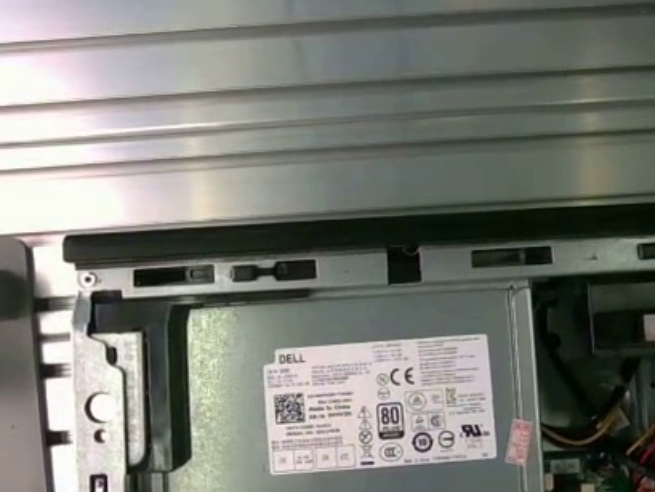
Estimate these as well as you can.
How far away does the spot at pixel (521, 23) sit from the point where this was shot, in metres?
Around 0.396 metres.
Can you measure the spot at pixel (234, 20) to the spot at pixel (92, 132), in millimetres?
Straight line: 110 millimetres.
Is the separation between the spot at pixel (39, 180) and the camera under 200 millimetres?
no
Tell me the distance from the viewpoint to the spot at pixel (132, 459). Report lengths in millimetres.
Estimated at 200 millimetres.
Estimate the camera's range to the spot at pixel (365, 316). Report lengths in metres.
Its depth is about 0.216 metres.
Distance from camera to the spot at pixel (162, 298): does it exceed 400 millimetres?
no
